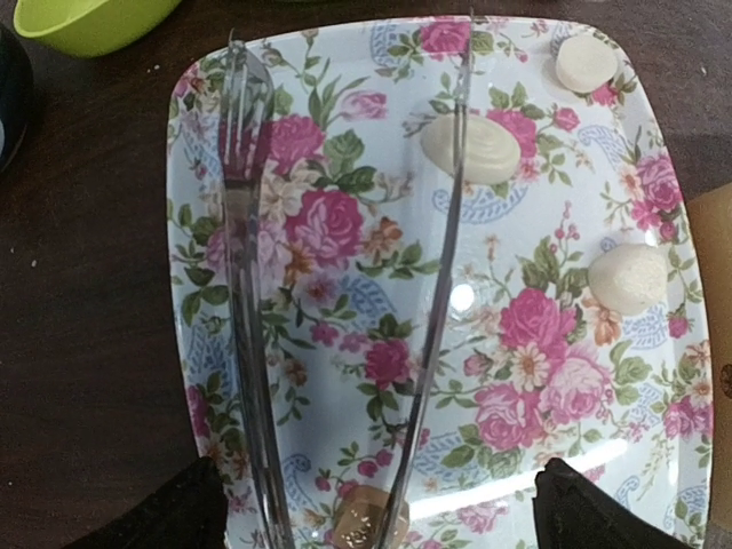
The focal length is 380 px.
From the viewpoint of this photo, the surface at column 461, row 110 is 14.8 centimetres away.
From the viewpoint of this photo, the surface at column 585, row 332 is 13.8 centimetres away.
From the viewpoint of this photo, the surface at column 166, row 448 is 13.9 centimetres away.
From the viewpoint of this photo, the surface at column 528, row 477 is 13.2 centimetres away.
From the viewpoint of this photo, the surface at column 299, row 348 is 13.8 centimetres away.
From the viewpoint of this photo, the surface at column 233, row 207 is 14.3 centimetres away.
